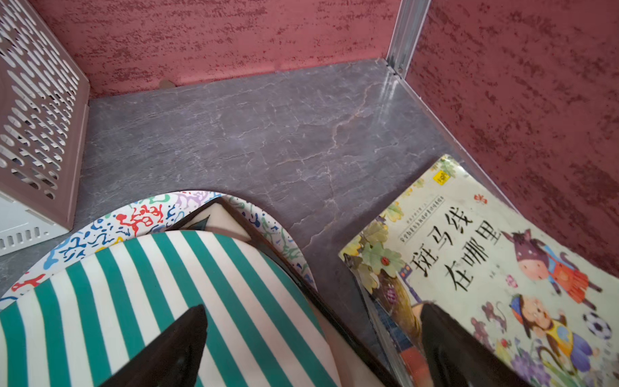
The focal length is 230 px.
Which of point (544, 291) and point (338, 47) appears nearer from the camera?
point (544, 291)

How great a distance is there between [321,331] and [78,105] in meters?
0.40

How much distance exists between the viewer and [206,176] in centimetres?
26.0

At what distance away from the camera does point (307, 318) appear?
0.15m

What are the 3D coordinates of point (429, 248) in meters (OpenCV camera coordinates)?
(0.102, 0.044, 0.195)

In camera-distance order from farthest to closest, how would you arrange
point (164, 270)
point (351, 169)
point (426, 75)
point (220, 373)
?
point (426, 75), point (351, 169), point (164, 270), point (220, 373)

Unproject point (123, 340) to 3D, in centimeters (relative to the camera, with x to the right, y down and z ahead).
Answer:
(-12.3, 9.0, 15.2)

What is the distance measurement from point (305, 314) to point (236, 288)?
0.05 meters

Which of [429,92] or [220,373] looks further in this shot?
[429,92]

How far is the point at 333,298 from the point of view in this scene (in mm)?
193

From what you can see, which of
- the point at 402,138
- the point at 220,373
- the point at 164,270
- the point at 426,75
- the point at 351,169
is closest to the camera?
the point at 220,373

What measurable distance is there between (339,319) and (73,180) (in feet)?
0.99

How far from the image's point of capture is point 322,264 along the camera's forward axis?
0.21 m

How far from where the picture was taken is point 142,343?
15.1cm

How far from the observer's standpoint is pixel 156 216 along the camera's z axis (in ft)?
0.73

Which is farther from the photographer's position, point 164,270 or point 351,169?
point 351,169

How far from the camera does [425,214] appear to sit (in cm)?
21.1

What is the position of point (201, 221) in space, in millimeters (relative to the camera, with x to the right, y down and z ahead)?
(-98, 23, 209)

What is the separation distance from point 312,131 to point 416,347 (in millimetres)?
239

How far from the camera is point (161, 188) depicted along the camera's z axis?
0.25m

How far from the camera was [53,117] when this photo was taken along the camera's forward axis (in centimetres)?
25.0

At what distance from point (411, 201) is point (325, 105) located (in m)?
0.19

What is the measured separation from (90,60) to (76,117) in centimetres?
10.2
